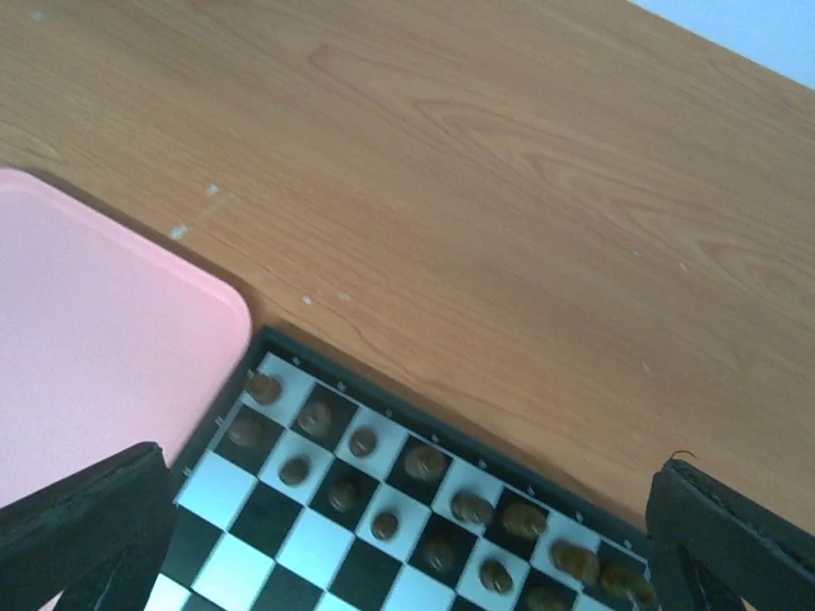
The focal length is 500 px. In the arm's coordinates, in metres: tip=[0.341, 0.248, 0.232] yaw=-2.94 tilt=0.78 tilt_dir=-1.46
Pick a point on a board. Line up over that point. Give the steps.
Board: at (264, 540)
Spot straight below the gripper: (385, 477)
Error right in the picture ≈ -0.066 m
Error up in the picture ≈ -0.033 m
Picture right, in the arm's axes = (cos(yaw), sin(yaw)) = (cos(-2.94), sin(-2.94)) = (-0.980, -0.200)
Picture up, in the arm's axes = (-sin(yaw), cos(yaw)) = (0.200, -0.980)
Move = error right * picture right + error up * picture up = -0.066 * (-0.980, -0.200) + (-0.033) * (0.200, -0.980) = (0.058, 0.046) m
Goal = tip + move = (0.341, 0.248) + (0.058, 0.046) = (0.399, 0.294) m
Distance to move = sqrt(0.058^2 + 0.046^2) = 0.074 m
Lined up already (within 0.02 m)? 0.074 >= 0.02, so no
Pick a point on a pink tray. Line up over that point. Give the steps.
Pink tray: at (122, 337)
Spot straight below the gripper: (385, 477)
Error right in the picture ≈ -0.166 m
Error up in the picture ≈ 0.081 m
Picture right, in the arm's axes = (cos(yaw), sin(yaw)) = (cos(-2.94), sin(-2.94)) = (-0.980, -0.200)
Picture up, in the arm's axes = (-sin(yaw), cos(yaw)) = (0.200, -0.980)
Move = error right * picture right + error up * picture up = -0.166 * (-0.980, -0.200) + 0.081 * (0.200, -0.980) = (0.179, -0.046) m
Goal = tip + move = (0.341, 0.248) + (0.179, -0.046) = (0.520, 0.202) m
Distance to move = sqrt(0.179^2 + (-0.046)^2) = 0.185 m
Lined up already (within 0.02 m)? 0.185 >= 0.02, so no
